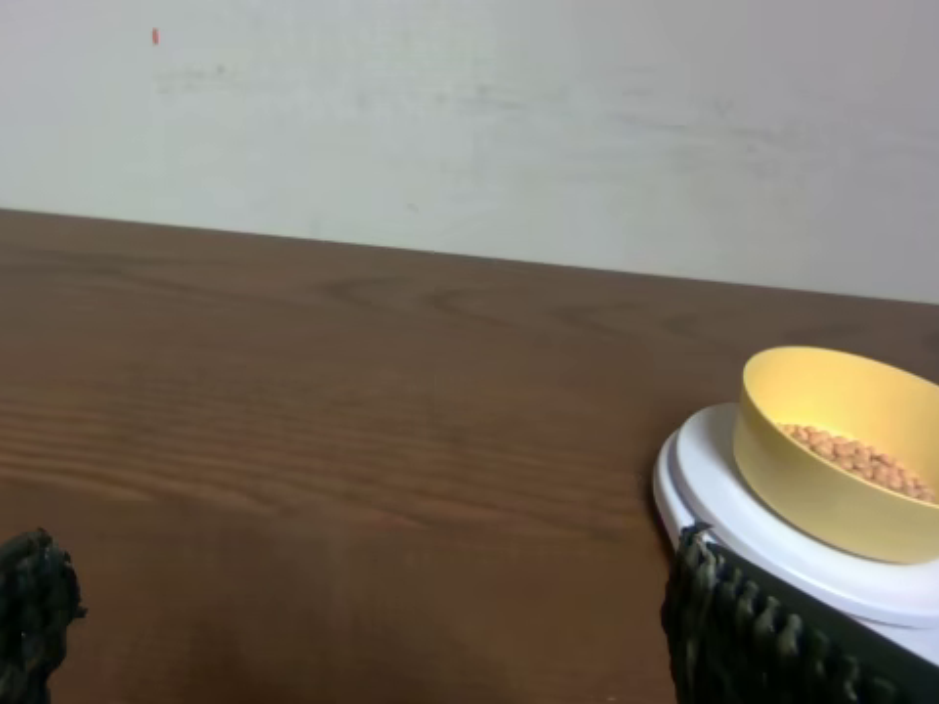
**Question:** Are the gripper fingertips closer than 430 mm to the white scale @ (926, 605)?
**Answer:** Yep.

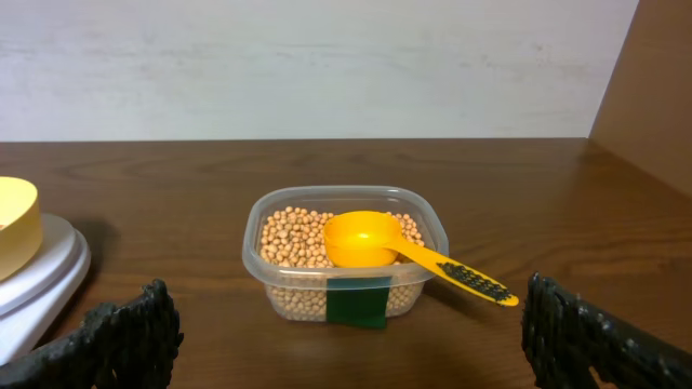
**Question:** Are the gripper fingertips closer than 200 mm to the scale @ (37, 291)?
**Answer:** Nope.

